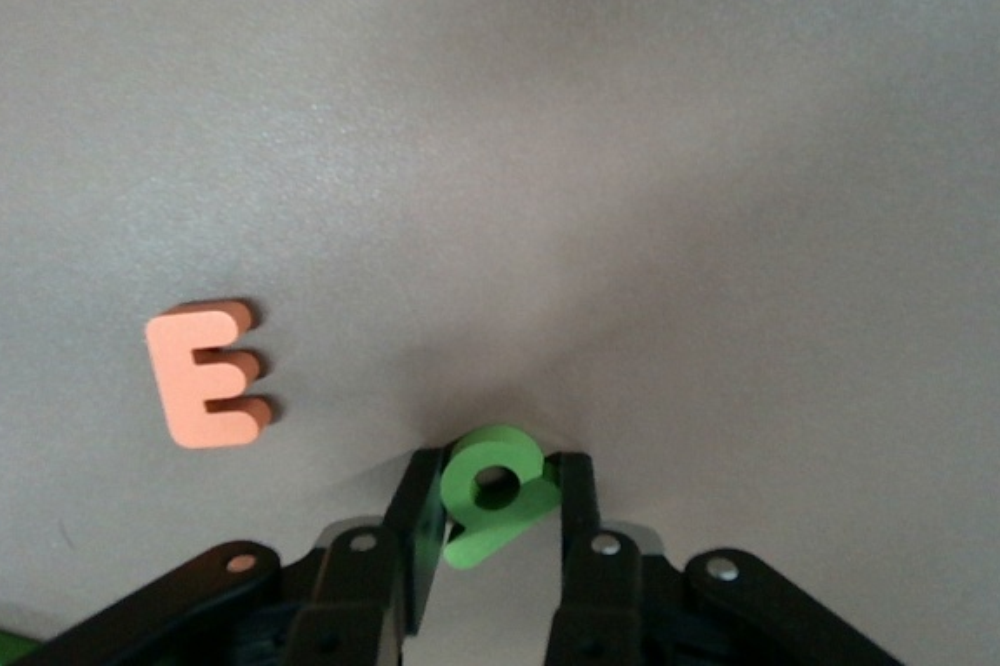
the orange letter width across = 0.021 m
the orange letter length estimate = 0.033 m
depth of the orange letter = 0.145 m
